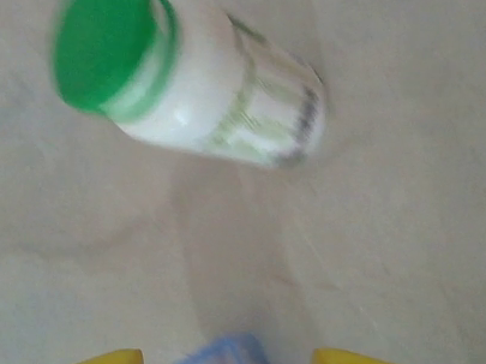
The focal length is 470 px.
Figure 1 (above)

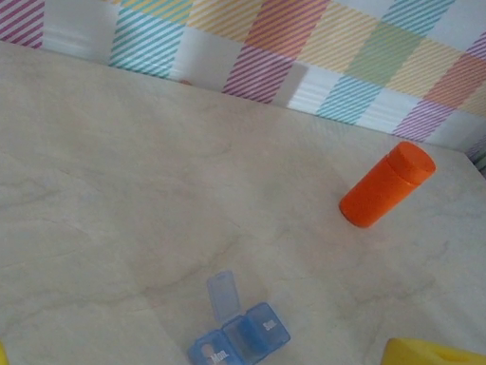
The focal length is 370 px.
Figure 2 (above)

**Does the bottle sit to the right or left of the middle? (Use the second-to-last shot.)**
left

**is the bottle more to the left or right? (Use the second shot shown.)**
right

